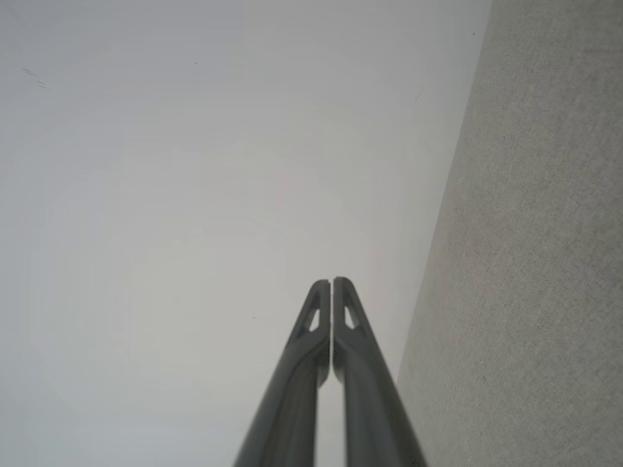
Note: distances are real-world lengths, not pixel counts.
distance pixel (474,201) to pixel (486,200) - 2.6 cm
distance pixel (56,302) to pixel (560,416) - 82.2 cm
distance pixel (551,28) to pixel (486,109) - 9.6 cm
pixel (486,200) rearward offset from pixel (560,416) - 9.9 cm
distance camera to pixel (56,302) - 66.0 cm
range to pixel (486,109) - 29.2 cm
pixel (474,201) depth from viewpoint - 30.5 cm
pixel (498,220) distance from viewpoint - 25.6 cm
